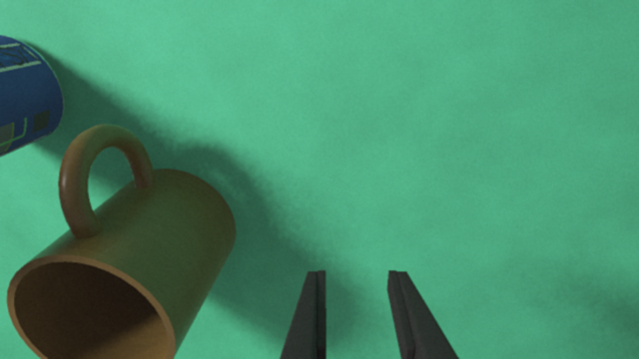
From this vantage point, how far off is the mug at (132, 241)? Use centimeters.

~16.2 cm

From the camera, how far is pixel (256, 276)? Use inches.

~9.6 in

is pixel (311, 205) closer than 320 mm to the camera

Yes

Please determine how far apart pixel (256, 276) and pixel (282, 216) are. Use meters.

~0.045 m

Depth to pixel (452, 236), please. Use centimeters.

~21.8 cm

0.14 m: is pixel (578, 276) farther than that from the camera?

Yes

